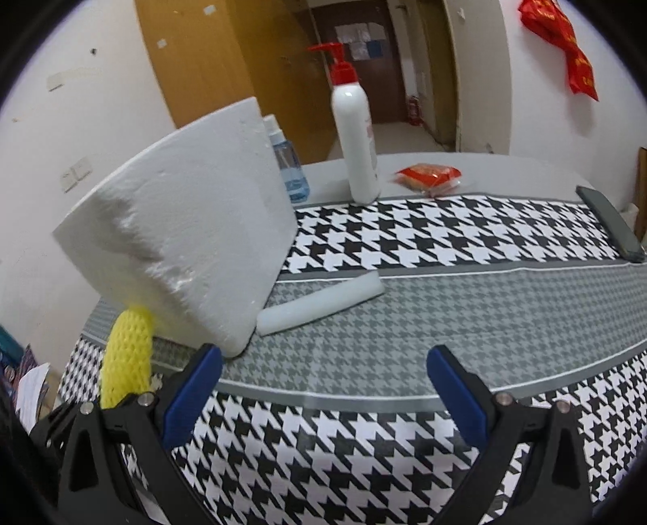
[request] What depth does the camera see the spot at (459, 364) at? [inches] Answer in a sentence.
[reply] The distance from the camera to the spot at (459, 364) is 3 in.
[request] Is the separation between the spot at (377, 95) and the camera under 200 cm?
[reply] Nope
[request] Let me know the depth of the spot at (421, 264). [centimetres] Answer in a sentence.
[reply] The distance from the camera to the spot at (421, 264) is 20 cm.
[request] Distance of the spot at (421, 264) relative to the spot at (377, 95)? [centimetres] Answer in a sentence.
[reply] Measured in 3D, the distance from the spot at (377, 95) to the spot at (421, 264) is 364 cm.
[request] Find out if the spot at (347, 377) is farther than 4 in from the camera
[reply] Yep
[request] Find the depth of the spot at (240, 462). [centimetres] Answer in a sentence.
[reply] The spot at (240, 462) lies at roughly 12 cm from the camera.
